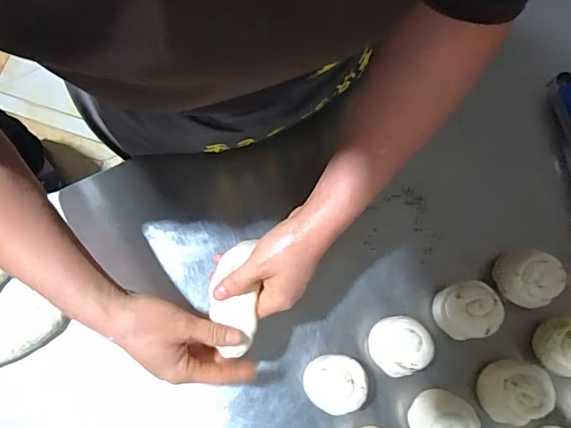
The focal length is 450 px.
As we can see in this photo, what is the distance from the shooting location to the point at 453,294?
488 millimetres

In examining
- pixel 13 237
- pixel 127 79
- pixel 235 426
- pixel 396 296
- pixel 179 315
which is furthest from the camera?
pixel 396 296

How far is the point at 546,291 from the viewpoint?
19.25 inches

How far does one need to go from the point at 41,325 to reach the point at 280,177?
1.137 ft

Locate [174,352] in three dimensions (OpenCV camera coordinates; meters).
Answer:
(-0.096, 0.117, 0.366)

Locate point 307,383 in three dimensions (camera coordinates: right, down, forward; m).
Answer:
(0.020, 0.180, 0.473)

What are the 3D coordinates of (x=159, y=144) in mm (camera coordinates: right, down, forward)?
(-143, -77, 486)

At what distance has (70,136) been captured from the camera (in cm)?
122.7

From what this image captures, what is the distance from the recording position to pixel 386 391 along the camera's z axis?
1.642 ft

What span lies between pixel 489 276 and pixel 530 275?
0.158 ft

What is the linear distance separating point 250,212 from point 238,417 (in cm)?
25.8

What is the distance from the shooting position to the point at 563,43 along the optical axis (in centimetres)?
78.4

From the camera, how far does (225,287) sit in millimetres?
404

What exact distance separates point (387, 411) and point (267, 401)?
132 millimetres

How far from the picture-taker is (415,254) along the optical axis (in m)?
0.538

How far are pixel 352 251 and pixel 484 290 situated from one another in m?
0.140

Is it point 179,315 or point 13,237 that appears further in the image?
point 179,315

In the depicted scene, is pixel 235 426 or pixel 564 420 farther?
pixel 564 420

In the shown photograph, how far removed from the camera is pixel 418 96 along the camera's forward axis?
1.167 ft

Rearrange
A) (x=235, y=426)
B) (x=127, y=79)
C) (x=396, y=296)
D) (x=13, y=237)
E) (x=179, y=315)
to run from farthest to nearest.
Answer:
(x=396, y=296)
(x=235, y=426)
(x=179, y=315)
(x=13, y=237)
(x=127, y=79)

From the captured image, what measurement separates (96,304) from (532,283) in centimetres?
42.8

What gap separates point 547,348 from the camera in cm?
49.6

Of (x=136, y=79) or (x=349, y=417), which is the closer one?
(x=136, y=79)
